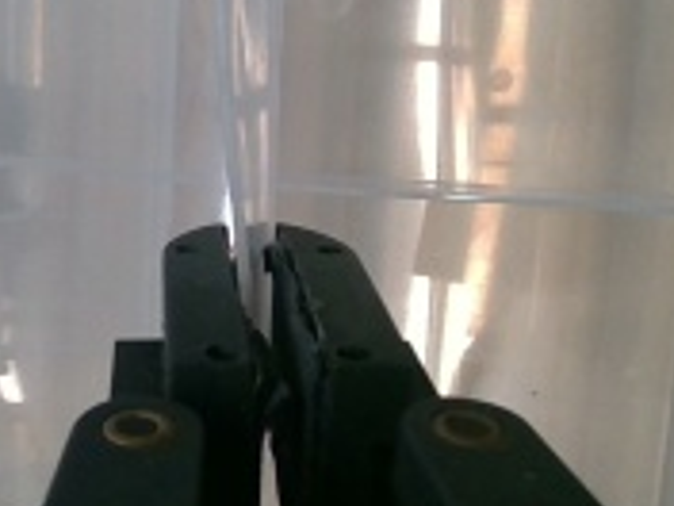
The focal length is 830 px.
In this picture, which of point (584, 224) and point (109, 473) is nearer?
point (109, 473)

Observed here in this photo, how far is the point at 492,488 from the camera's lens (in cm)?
6.8

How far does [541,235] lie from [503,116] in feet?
0.131

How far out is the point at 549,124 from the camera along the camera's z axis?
0.279m

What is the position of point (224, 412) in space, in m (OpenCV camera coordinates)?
(-0.011, 0.016, 0.081)

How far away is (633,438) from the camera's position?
0.283 meters

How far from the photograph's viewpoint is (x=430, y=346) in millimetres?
299

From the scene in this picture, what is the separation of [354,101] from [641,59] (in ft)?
0.288

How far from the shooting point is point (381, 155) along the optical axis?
297 millimetres

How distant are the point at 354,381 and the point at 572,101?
21.5cm

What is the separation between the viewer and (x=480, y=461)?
0.072m

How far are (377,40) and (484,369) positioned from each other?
11.7cm

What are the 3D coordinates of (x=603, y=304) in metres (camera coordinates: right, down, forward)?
(0.081, 0.016, 0.281)

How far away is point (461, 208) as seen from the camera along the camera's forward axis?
291mm

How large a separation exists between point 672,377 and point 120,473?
0.244 metres

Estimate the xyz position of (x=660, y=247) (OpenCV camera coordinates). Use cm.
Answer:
(9.5, -0.2, 27.4)

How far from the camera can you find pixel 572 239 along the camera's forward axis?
28.2cm

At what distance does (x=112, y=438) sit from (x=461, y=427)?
3.1 centimetres

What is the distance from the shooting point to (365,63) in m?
0.294
